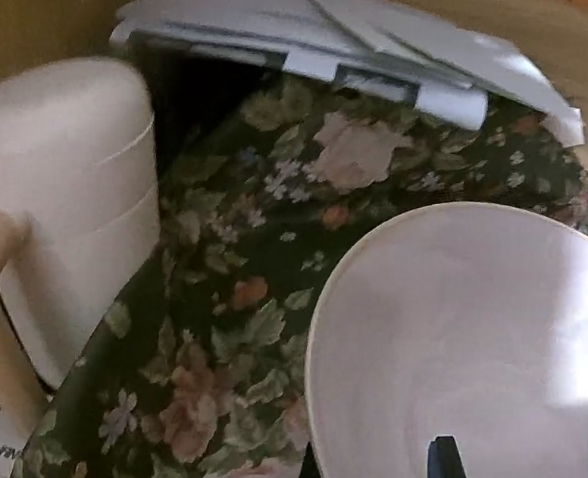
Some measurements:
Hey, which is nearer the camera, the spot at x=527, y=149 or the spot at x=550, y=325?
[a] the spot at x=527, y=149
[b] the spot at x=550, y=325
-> b
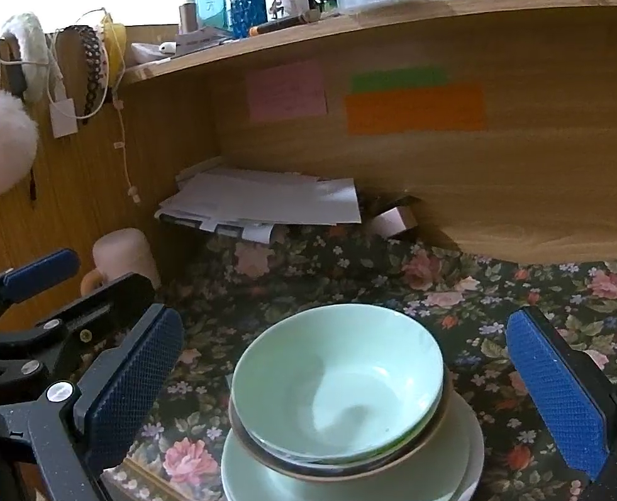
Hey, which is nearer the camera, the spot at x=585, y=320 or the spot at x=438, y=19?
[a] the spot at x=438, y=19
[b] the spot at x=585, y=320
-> a
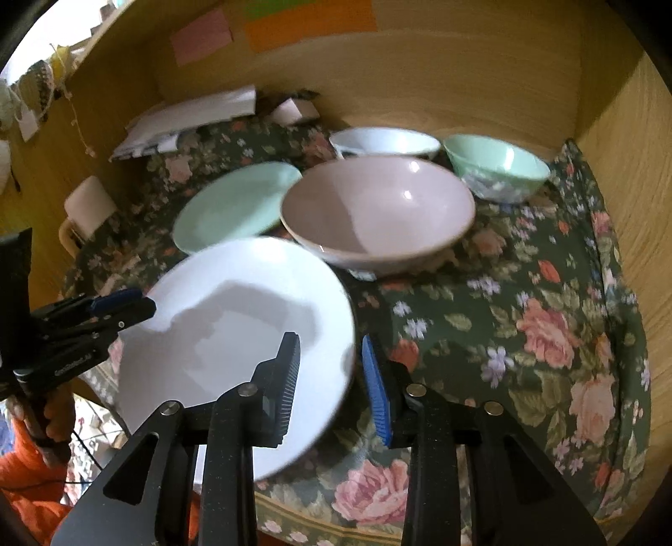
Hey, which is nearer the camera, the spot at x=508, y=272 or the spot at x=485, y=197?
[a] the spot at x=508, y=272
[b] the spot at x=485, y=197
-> a
